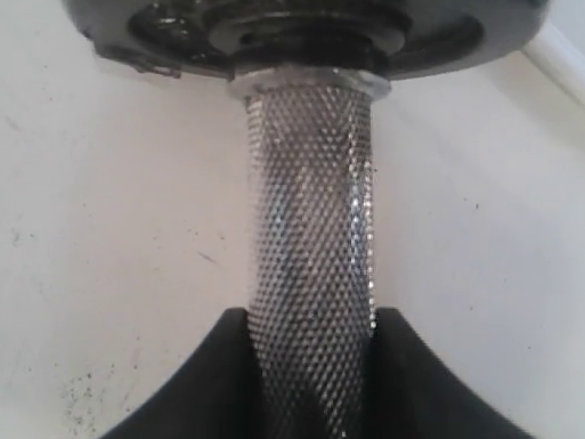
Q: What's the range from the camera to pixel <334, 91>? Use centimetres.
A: about 9cm
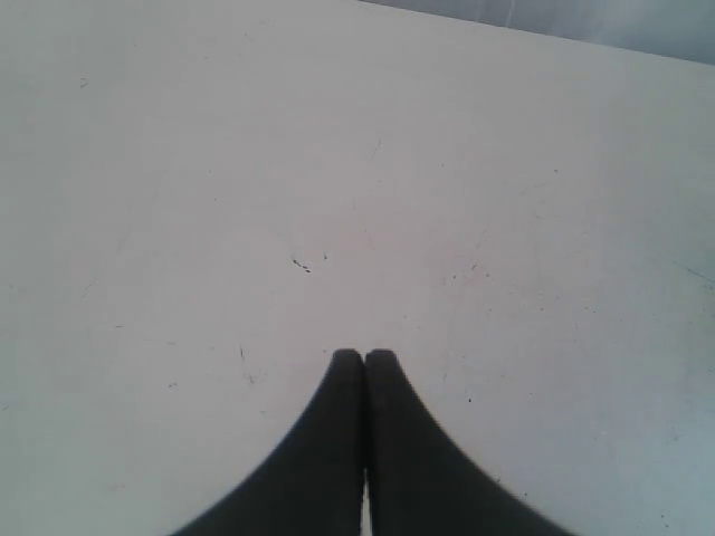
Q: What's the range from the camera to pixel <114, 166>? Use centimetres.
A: about 36cm
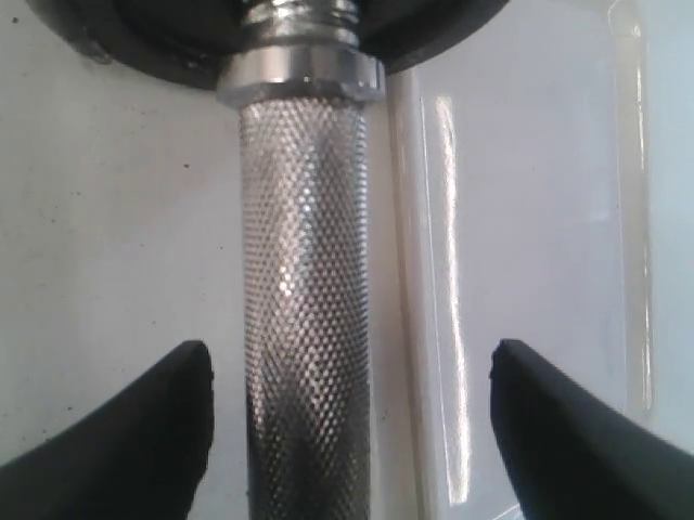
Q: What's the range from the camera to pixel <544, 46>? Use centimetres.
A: about 25cm
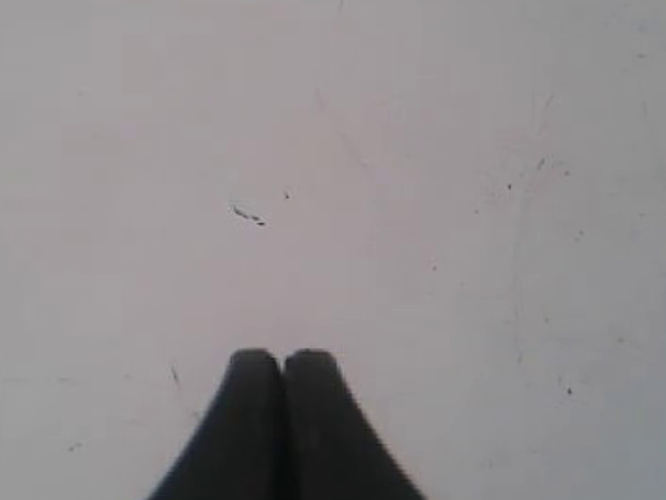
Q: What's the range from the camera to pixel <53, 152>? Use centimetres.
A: about 35cm
